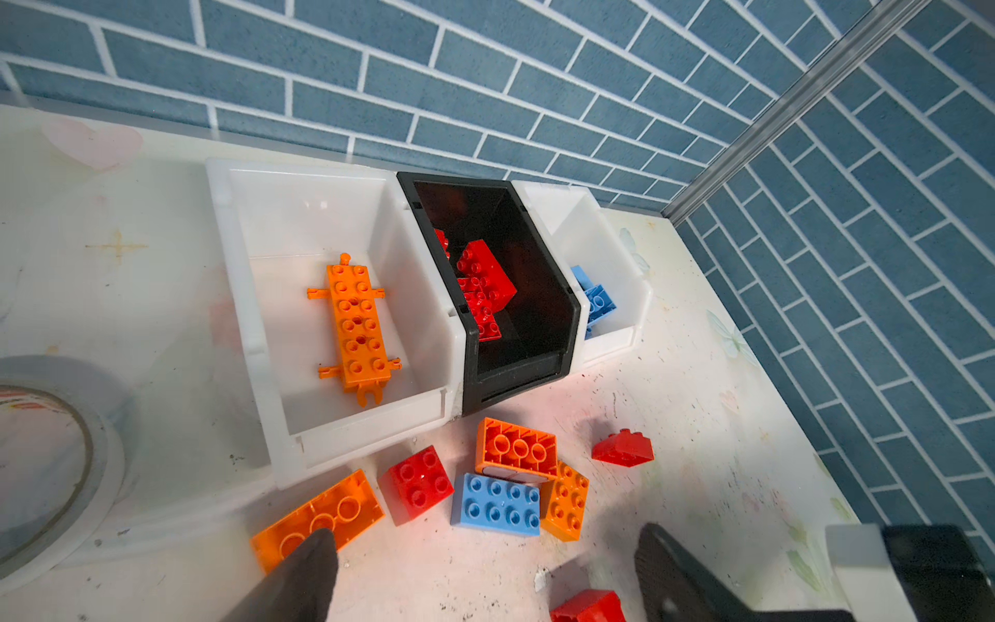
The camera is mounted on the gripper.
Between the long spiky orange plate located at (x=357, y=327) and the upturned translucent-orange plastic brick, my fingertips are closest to the upturned translucent-orange plastic brick.
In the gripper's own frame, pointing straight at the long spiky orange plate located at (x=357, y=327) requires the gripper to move down.
